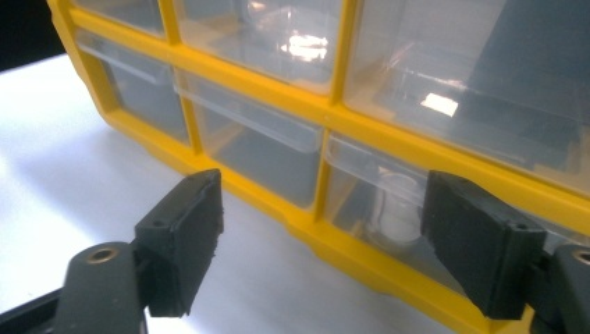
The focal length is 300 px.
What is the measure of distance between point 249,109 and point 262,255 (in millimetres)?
107

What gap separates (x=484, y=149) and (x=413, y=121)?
3.1cm

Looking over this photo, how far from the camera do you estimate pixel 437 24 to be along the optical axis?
0.371 ft

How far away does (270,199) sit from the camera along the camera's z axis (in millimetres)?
230

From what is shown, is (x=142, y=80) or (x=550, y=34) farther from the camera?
(x=142, y=80)

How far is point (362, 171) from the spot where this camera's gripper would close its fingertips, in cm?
5.1

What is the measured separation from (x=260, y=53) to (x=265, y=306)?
0.156 m

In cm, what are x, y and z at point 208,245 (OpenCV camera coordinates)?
(-2.5, 2.3, 8.7)

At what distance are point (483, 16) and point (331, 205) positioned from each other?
0.431 feet

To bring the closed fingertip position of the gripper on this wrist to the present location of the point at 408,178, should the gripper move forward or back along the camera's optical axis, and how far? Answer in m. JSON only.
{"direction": "forward", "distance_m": 0.033}

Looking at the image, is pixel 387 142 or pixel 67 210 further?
pixel 67 210

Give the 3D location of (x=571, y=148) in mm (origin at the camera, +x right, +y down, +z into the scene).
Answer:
(99, -7, 108)

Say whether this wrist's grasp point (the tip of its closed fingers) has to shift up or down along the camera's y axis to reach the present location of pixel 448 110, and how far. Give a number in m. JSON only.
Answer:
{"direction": "up", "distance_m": 0.030}

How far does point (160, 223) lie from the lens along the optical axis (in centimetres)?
6.8

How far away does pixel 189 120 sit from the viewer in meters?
0.238

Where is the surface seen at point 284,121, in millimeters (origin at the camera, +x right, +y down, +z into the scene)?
(-6, -26, 173)

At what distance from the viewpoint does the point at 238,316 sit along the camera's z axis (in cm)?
19.0

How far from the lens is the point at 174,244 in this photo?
0.067 meters

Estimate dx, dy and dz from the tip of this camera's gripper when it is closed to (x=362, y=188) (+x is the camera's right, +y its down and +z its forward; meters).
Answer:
(0.032, 0.006, 0.068)

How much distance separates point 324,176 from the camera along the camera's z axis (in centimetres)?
18.6

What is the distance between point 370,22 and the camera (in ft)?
0.411

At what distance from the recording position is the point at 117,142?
1.007 ft

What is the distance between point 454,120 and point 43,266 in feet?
0.883

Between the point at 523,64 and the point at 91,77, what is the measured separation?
32.1 cm

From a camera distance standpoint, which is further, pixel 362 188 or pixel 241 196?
pixel 241 196

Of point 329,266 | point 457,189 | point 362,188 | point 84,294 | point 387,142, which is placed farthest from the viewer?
point 329,266

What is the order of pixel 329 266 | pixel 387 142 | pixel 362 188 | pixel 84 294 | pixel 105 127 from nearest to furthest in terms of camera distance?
pixel 84 294, pixel 387 142, pixel 362 188, pixel 329 266, pixel 105 127
